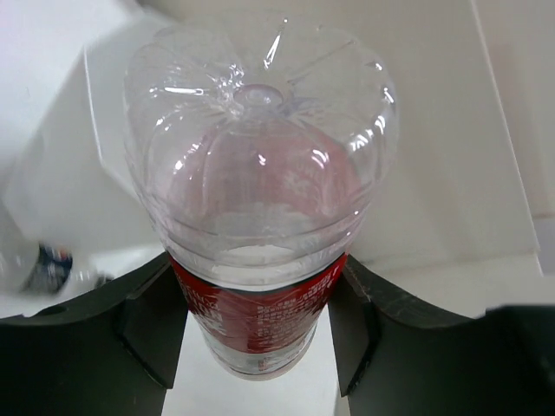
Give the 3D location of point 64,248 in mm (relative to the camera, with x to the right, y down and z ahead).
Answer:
(-246, 44, 403)

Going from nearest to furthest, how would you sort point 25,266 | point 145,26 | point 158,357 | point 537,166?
point 158,357 → point 145,26 → point 25,266 → point 537,166

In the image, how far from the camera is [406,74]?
2.175 ft

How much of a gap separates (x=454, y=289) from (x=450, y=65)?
65.6 cm

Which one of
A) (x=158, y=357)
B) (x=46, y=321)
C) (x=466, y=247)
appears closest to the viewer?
(x=46, y=321)

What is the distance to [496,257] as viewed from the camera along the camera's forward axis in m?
0.98

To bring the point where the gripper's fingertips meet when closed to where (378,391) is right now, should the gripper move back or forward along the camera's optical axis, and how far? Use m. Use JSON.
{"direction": "back", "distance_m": 0.075}

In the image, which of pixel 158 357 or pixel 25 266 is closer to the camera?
pixel 158 357

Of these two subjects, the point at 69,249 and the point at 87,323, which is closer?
the point at 87,323

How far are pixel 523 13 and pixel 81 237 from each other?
0.73 m

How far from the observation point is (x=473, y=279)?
3.220 ft

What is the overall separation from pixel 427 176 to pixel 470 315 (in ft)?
1.35

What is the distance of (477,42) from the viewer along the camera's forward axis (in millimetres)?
590

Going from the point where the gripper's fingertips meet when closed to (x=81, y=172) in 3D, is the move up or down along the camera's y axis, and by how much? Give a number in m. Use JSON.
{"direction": "up", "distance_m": 0.047}

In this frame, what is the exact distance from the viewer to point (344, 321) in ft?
0.35

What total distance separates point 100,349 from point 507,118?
0.83 m

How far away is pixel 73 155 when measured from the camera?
10.51 inches

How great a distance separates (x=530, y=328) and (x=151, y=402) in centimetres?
9.9

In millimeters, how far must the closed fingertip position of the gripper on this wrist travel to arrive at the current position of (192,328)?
510

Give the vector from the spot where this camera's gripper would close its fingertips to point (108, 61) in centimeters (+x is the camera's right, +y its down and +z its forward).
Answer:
(-12.1, -13.3, 11.2)

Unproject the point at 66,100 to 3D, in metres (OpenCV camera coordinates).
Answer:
(-0.162, -0.088, 0.266)

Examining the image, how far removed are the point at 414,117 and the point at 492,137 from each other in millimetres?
168

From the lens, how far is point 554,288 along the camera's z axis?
848 mm

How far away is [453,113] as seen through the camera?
2.289 ft

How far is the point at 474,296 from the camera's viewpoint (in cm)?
94.8

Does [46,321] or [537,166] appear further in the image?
[537,166]

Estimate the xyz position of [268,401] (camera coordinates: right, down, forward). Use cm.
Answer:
(-0.5, 39.9, 70.8)
